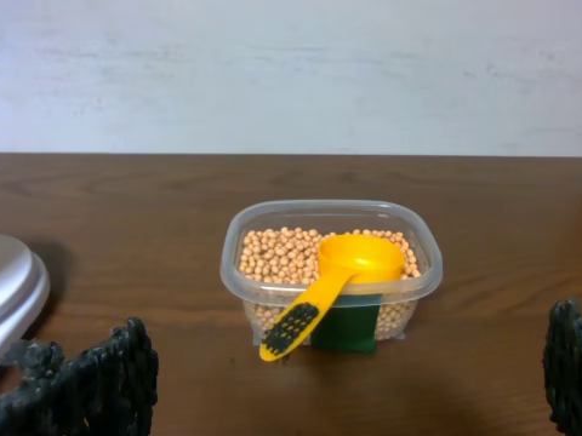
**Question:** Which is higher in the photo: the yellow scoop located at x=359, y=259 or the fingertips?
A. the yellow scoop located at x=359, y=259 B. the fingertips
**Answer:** A.

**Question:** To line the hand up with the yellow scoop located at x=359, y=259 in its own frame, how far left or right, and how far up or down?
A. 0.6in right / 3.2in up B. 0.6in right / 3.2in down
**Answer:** B.

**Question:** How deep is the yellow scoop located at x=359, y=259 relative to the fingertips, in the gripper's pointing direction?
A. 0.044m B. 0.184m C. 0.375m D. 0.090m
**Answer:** B.

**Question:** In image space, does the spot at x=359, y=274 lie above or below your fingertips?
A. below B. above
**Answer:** B.

